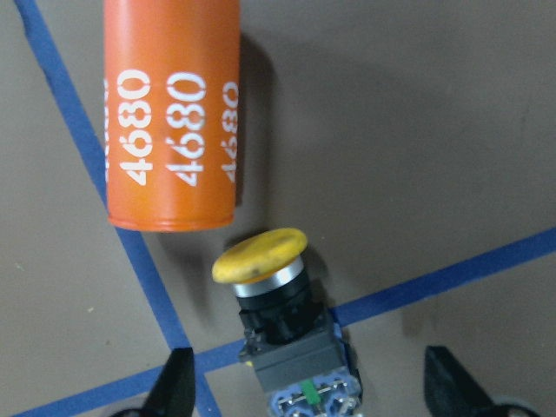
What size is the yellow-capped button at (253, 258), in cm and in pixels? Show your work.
Physical size ~ 3.8 cm
Edges: (213, 279), (304, 234)
Size in pixels = sqrt((304 - 213)**2 + (279 - 234)**2) = 102 px
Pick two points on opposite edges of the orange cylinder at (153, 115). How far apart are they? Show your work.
Physical size ~ 4.3 cm
Edges: (105, 115), (237, 115)
Size in pixels = 237 - 105 = 132 px
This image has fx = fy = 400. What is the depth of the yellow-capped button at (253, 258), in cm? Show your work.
Distance = focal length * physical size / size in pixels = 400 * 3.8 / 102 = 14.9 cm
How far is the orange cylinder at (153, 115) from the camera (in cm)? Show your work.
Distance = focal length * physical size / size in pixels = 400 * 4.3 / 132 = 13.0 cm
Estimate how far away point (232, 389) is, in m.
0.185
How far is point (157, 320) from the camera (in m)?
0.182
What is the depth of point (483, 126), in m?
0.161
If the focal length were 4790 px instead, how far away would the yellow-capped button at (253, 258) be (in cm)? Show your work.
Distance = focal length * physical size / size in pixels = 4790 * 3.8 / 102 = 178.5 cm
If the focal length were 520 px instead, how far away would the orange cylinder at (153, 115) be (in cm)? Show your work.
Distance = focal length * physical size / size in pixels = 520 * 4.3 / 132 = 16.9 cm
